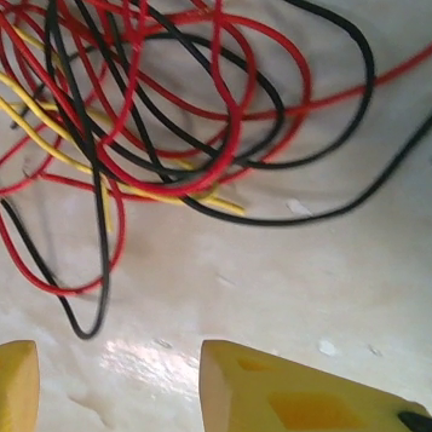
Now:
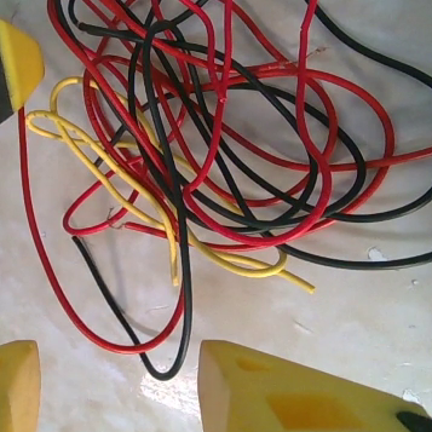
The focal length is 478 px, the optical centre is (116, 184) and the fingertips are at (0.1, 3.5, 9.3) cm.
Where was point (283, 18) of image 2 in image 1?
out of view
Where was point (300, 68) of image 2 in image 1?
[216, 12]
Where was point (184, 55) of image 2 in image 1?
[101, 2]
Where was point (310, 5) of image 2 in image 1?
out of view
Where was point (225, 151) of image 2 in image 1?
[145, 103]
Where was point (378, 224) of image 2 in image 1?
[295, 171]
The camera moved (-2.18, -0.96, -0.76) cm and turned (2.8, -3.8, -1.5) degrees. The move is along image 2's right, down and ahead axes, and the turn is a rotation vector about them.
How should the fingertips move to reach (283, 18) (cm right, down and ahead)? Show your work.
Same point in image 1: out of view, so can't triangulate
Depth by eye ≈ 21.6 cm
Right of the camera = (x − centre x) × depth ÷ focal length = (283 − 116) × 21.6 ÷ 478 = 7.5 cm
Down from the camera = (y − centre y) × depth ÷ focal length = (18 − 184) × 21.6 ÷ 478 = -7.5 cm
From the fingertips = (right, down, depth) − fingertips = (7.5, -7.5, 21.6) − (0.1, 3.5, 9.3) = (7.4, -11.0, 12.3) cm
If I closed now, would that point be between the fingertips? no
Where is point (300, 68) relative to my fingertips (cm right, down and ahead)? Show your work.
Same point in image 1: (216, 12)
Lens distortion: small
Without the rotation = (216, 12) rotated by (-2.8, 3.8, 1.5) degrees = (252, 38)
Parallax in x = 252 − 300 = -48 px
Pixels from centre = 252 − 116 = 136 px
Depth = (focal length × move right − pixels from centre × move ahead) ÷ parallax = (478 × (-2.18) − 136 × (-0.76)) ÷ (-48) = (-1042.04 − (-103.36)) ÷ (-48) = -938.68 ÷ (-48) = 19.6 cm
Right of the camera = (x − centre x) × depth ÷ focal length = (300 − 116) × 19.6 ÷ 478 = 7.5 cm
Down from the camera = (y − centre y) × depth ÷ focal length = (68 − 184) × 19.6 ÷ 478 = -4.8 cm
From the fingertips = (right, down, depth) − fingertips = (7.5, -4.8, 19.6) − (0.1, 3.5, 9.3) = (7.4, -8.3, 10.3) cm
If I closed now, would that point be between the fingertips? no
